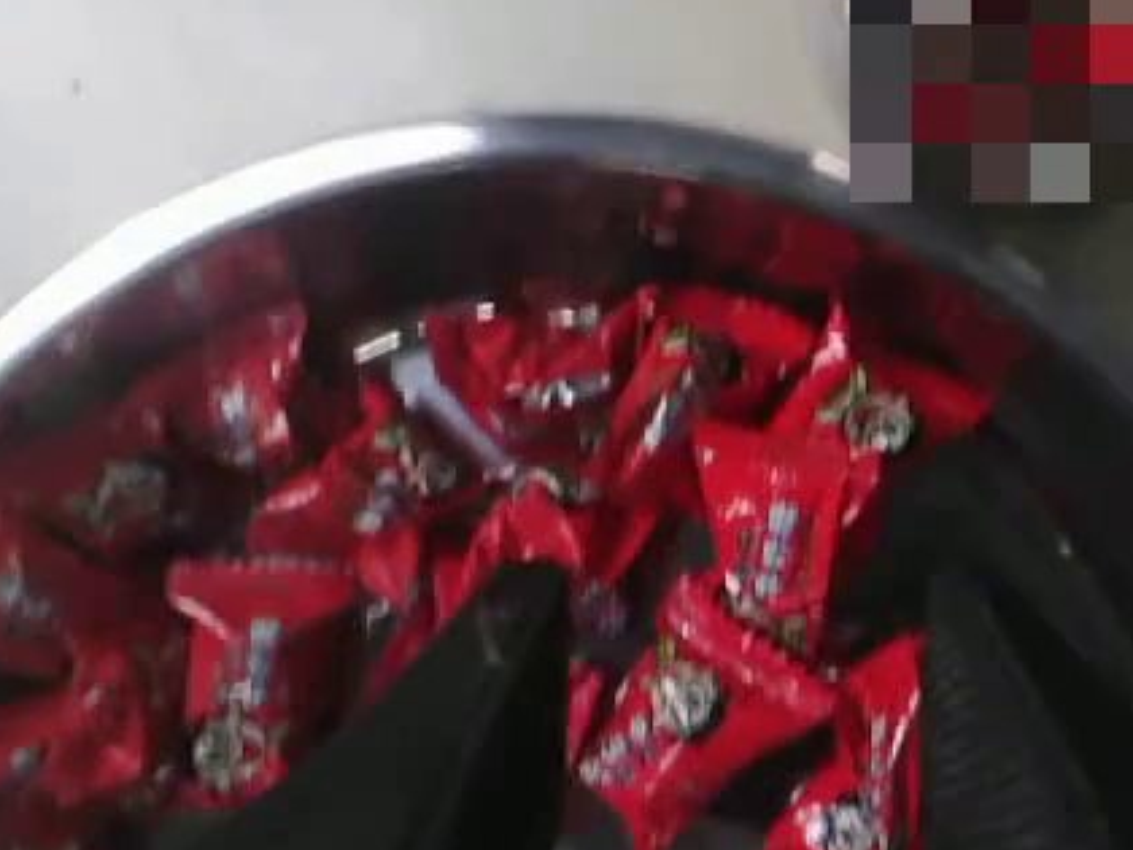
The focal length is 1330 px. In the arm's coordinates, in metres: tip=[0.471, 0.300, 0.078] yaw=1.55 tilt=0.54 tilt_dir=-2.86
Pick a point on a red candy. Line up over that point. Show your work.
Red candy: pixel (837, 843)
Where the gripper would land: (831, 604)
Gap right in the image ≈ 0.001 m
Gap up in the image ≈ -0.033 m
Image right, in the arm's axes = (cos(yaw), sin(yaw)) = (cos(1.55), sin(1.55)) = (0.021, 1.000)
Image up, in the arm's axes = (-sin(yaw), cos(yaw)) = (-1.000, 0.021)
Move = gap right × image right + gap up × image up = 0.001 × (0.021, 1.000) + (-0.033) × (-1.000, 0.021) = (0.033, 0.000) m
Target = tip + move = (0.471, 0.300) + (0.033, 0.000) = (0.504, 0.300) m
Length of the move = √(0.033² + 0.000²) = 0.033 m
Lined up before moving (within 0.02 m)? 0.033 ≥ 0.02, so no
